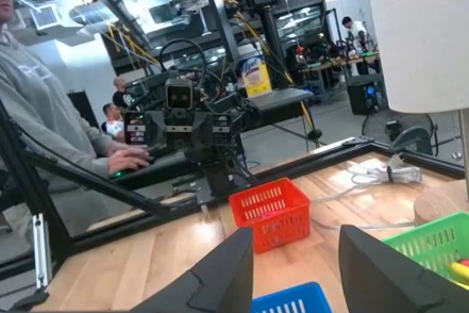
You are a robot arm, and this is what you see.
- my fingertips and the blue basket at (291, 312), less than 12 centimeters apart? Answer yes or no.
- No
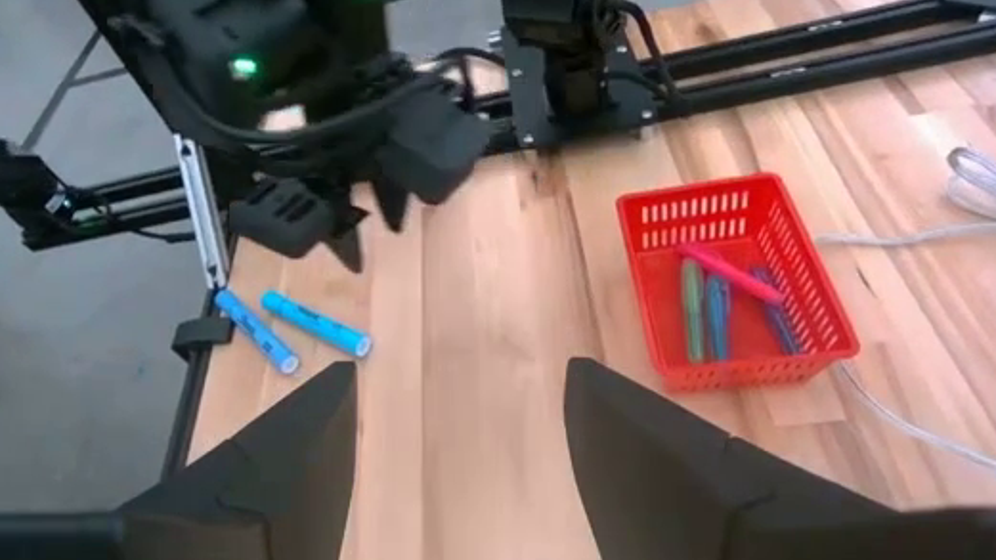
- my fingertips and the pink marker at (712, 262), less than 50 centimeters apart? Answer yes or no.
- Yes
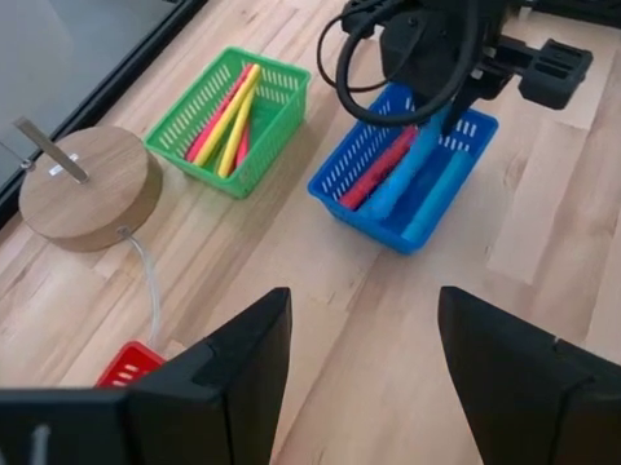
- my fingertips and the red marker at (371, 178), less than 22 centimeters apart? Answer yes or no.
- No
